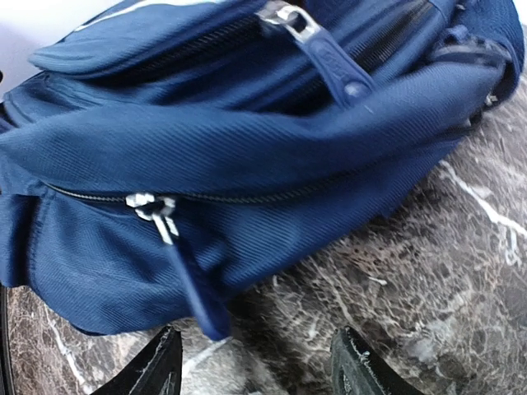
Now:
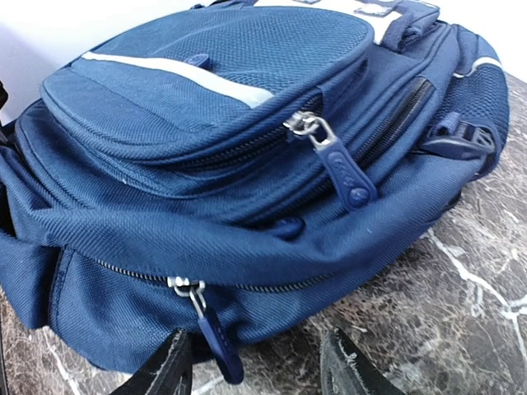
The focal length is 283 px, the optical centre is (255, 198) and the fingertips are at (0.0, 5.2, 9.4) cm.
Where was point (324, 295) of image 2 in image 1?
[329, 223]
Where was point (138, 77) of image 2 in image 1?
[117, 21]
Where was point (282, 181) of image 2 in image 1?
[261, 78]
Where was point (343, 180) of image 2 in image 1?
[335, 73]
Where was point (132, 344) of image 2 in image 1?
[102, 295]
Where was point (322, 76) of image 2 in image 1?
out of view
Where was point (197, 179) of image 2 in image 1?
[164, 85]
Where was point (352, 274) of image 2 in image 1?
[363, 196]
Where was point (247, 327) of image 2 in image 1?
[233, 267]
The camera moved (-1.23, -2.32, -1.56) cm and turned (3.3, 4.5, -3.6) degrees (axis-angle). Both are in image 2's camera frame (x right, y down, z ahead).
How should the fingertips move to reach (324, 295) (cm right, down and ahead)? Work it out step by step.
In image 1: (329, 223)
Lens distortion: too large to triangulate
Depth ≈ 10.3 cm
Right of the camera ≈ 2.6 cm
Down from the camera ≈ 3.7 cm
From the fingertips = (right, down, depth) - fingertips = (2.6, 3.7, 10.3) - (0.0, 5.2, 9.4) = (2.6, -1.5, 0.9) cm
If I closed now, would that point be between the fingertips? maybe
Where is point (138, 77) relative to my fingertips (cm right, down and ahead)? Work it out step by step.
In image 1: (117, 21)
Lens distortion: too large to triangulate
Depth ≈ 11.9 cm
Right of the camera ≈ -5.6 cm
Down from the camera ≈ -5.8 cm
From the fingertips = (right, down, depth) - fingertips = (-5.6, -5.8, 11.9) - (0.0, 5.2, 9.4) = (-5.6, -11.0, 2.5) cm
If I closed now, would that point be between the fingertips? no
